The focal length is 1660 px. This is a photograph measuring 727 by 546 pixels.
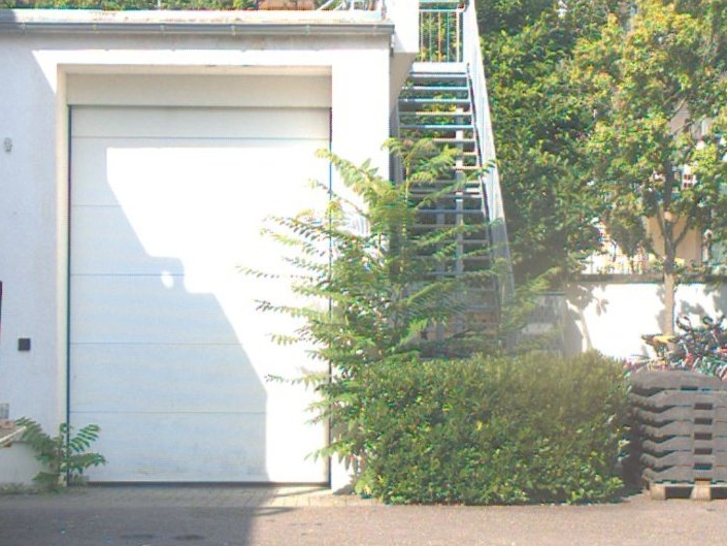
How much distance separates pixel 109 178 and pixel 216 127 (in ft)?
3.58

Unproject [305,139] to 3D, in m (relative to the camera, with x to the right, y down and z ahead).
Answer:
(-0.54, -1.19, 15.59)

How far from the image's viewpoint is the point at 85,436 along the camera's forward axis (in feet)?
50.5

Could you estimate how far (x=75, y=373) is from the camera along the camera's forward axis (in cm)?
1545

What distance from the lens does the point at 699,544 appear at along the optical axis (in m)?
11.0

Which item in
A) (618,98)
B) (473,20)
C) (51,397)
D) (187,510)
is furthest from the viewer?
(473,20)

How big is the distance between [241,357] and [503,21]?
495 inches

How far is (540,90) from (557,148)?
0.94 m

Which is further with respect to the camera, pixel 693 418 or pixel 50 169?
pixel 50 169

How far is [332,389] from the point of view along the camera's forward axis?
1445 cm

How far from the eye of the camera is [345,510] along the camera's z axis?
1234cm

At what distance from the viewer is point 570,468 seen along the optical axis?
13.0 meters

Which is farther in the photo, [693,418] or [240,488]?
[240,488]

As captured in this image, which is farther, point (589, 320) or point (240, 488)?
point (589, 320)

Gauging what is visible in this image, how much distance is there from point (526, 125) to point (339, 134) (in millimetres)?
11485

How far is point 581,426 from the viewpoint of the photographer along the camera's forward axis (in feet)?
42.5

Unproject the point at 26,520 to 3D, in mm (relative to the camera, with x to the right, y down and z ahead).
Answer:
(-2372, 1660, 11737)

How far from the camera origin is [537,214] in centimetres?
2552

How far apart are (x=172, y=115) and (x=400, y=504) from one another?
469 cm

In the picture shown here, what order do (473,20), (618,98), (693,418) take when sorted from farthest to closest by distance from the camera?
(473,20) → (618,98) → (693,418)

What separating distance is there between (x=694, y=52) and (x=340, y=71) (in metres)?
8.73

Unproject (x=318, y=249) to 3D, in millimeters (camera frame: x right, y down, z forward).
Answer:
(-419, -207, 15374)

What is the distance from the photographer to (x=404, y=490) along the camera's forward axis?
42.4 ft
